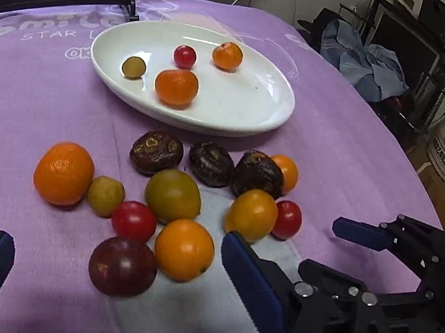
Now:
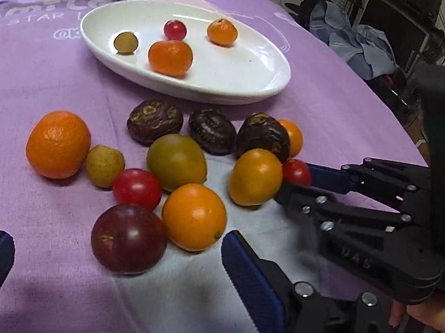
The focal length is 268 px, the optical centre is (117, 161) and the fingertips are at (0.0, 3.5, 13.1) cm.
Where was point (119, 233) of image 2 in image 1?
[113, 263]
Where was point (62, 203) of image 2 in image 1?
[65, 228]
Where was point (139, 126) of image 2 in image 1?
[141, 158]
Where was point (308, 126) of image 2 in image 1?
[308, 159]
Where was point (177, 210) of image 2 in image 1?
[168, 243]
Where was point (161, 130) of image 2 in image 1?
[161, 163]
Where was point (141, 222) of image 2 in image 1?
[133, 255]
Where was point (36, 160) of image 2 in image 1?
[42, 189]
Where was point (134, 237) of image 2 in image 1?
[126, 268]
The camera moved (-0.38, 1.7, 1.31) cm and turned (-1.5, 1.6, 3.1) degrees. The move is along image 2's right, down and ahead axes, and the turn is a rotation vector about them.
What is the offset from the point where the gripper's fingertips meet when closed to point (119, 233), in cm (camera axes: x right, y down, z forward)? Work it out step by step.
Same point in image 1: (113, 263)
Lens distortion: too large to triangulate
Estimated depth: about 12.4 cm
Right of the camera = (x - centre x) * depth / focal length = (119 - 117) * 12.4 / 268 = 0.1 cm
Down from the camera = (y - centre y) * depth / focal length = (233 - 161) * 12.4 / 268 = 3.3 cm
From the fingertips = (right, down, depth) - fingertips = (0.1, 3.3, 12.4) - (0.0, 3.5, 13.1) = (0.1, -0.2, -0.7) cm
Between the fingers? yes
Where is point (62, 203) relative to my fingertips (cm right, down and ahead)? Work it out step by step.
Same point in image 1: (65, 228)
Lens distortion: small
Corrected for the turn = (65, 228) rotated by (1.5, -1.6, -3.1) degrees = (61, 224)
Disparity in y = 224 - 203 = 21 px
Pixels from centre = 224 - 161 = 63 px
Depth = (focal length * move down - pixels from centre * move ahead) / disparity = (268 * 1.7 - 63 * 1.31) / 21 = (455.6 - 82.53) / 21 = 373.07 / 21 = 17.8 cm
Right of the camera = (x - centre x) * depth / focal length = (62 - 117) * 17.8 / 268 = -3.7 cm
Down from the camera = (y - centre y) * depth / focal length = (203 - 161) * 17.8 / 268 = 2.8 cm
From the fingertips = (right, down, depth) - fingertips = (-3.7, 2.8, 17.8) - (0.0, 3.5, 13.1) = (-3.7, -0.7, 4.7) cm
Between the fingers? no
